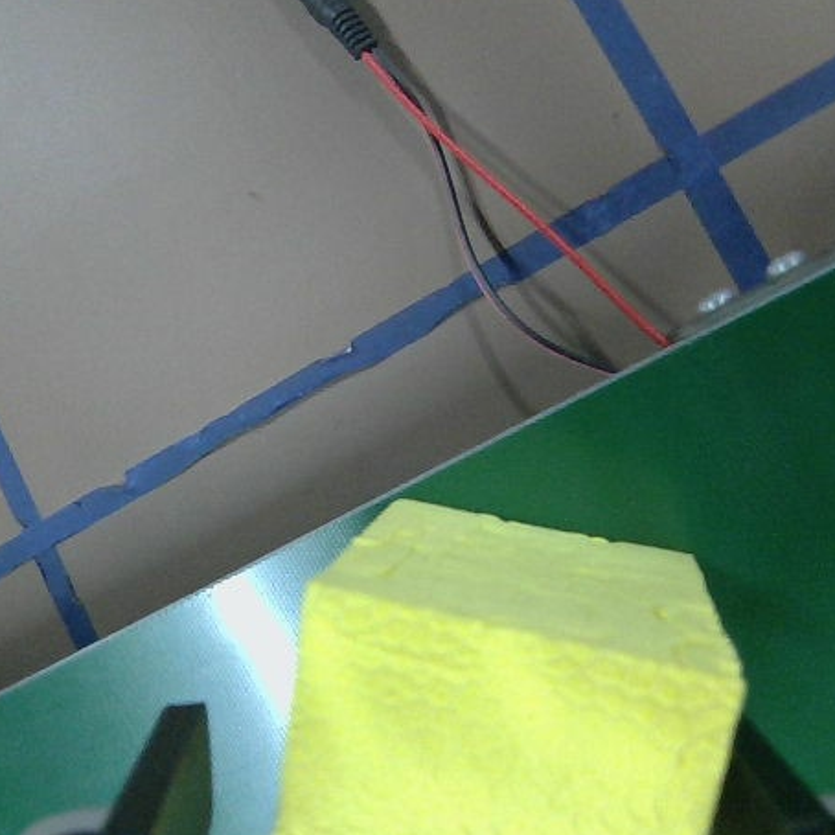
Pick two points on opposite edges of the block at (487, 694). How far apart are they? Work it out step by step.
Physical size: about 6.6 cm
Opposite edges: (297, 672), (737, 725)
Size in pixels = sqrt((737 - 297)^2 + (725 - 672)^2) = 443 px
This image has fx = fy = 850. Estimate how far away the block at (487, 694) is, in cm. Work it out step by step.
Depth = focal length * physical size / size in pixels = 850 * 6.6 / 443 = 12.7 cm
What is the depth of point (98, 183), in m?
0.28
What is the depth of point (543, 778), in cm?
12.8
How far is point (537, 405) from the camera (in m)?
0.24
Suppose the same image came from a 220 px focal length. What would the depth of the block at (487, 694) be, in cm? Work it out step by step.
Depth = focal length * physical size / size in pixels = 220 * 6.6 / 443 = 3.3 cm
